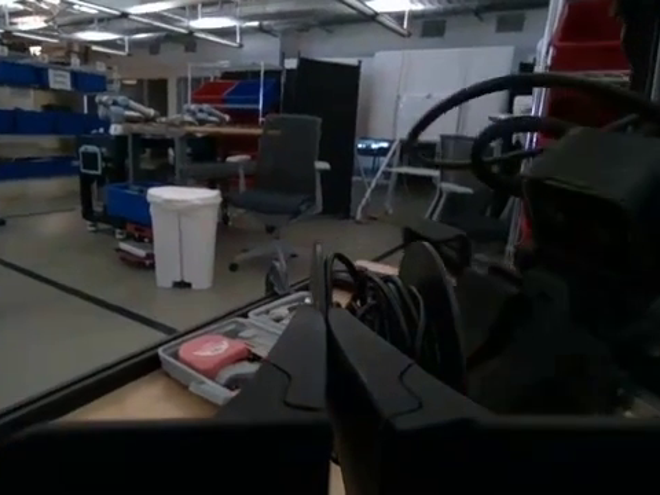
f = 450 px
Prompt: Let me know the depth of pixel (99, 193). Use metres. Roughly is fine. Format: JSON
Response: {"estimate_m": 3.64}

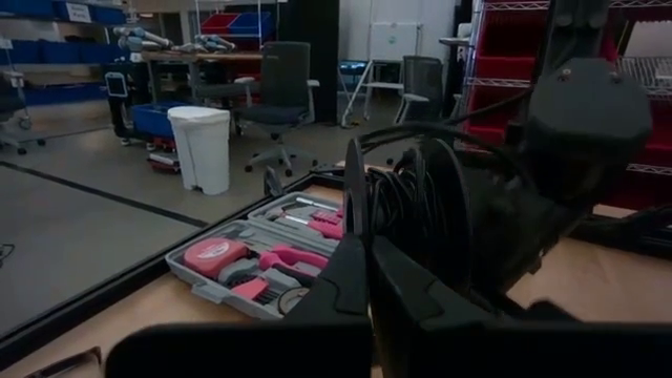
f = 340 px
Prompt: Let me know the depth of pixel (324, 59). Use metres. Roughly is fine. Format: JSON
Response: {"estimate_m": 4.13}

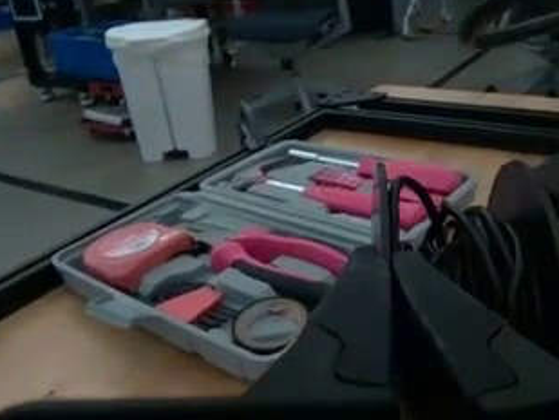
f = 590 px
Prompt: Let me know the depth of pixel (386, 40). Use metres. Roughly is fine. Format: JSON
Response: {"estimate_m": 4.22}

